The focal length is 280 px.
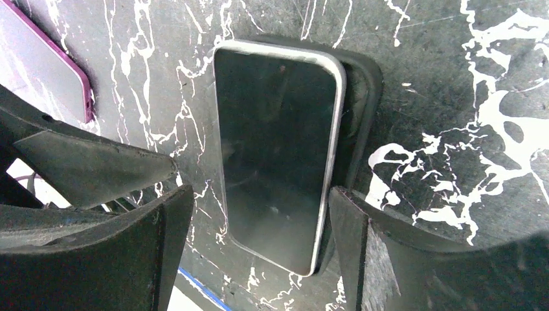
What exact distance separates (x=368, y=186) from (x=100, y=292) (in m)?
0.127

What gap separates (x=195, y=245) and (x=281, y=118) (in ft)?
0.731

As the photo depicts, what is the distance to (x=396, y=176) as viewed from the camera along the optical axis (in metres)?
0.140

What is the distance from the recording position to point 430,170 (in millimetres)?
129

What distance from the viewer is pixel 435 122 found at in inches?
4.70

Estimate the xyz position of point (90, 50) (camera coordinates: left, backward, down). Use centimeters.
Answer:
(16.8, -25.2, -9.8)

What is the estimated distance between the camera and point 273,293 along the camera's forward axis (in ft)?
0.846

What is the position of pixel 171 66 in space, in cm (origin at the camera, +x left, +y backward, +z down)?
(7.4, -19.9, -6.6)

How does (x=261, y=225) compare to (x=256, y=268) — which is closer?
(x=261, y=225)

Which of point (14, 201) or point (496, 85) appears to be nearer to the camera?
point (496, 85)

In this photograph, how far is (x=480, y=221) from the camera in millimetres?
127

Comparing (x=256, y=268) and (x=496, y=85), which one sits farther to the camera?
(x=256, y=268)

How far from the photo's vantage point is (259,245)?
20.6 centimetres

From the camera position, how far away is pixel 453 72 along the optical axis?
0.355 feet

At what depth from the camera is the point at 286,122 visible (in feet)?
0.446

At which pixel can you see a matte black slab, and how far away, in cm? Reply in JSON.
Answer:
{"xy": [364, 97], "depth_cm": 12.1}

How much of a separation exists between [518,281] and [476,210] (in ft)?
0.335

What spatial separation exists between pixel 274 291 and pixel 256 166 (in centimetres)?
14.9
